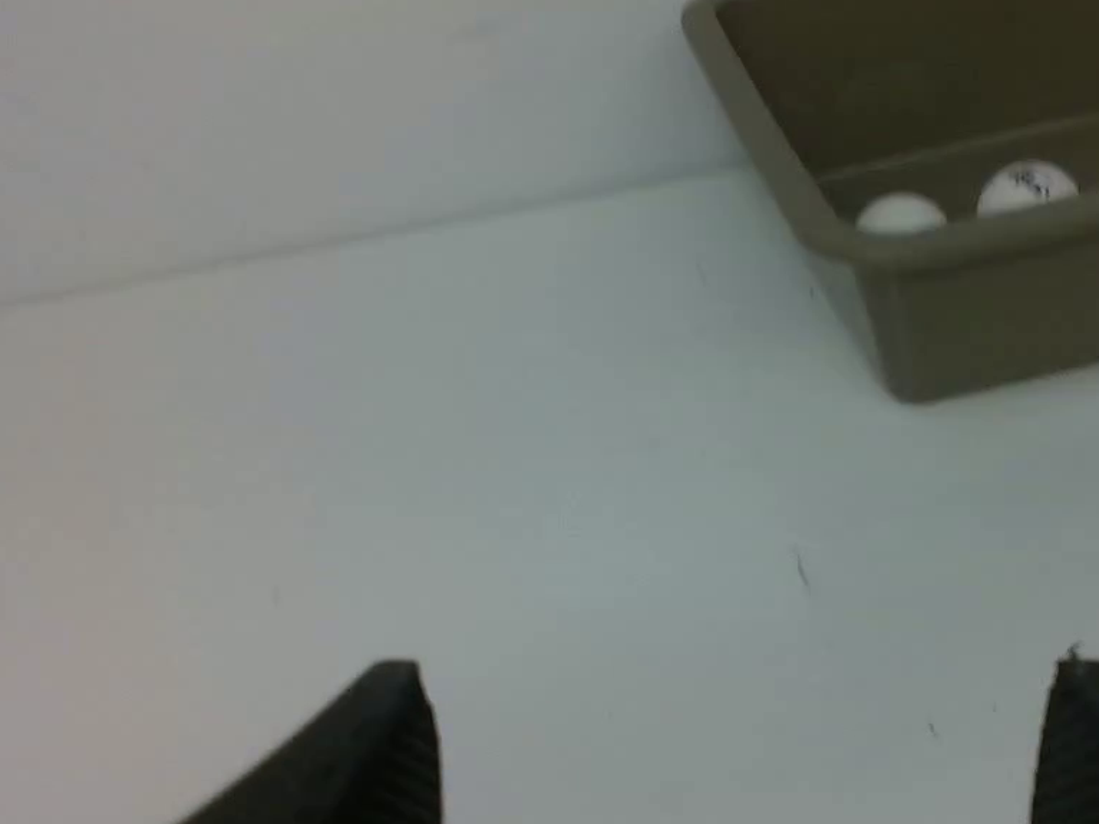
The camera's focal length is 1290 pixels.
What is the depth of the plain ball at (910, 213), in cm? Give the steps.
True size ≈ 3.1 cm
Opposite edges: (861, 213), (943, 213)
Apparent size = 943 - 861 = 82 px
Depth = focal length * true size / apparent size = 1290 * 3.1 / 82 = 48.8 cm
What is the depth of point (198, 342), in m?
0.553
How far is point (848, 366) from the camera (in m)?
0.494
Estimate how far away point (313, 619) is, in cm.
41.9
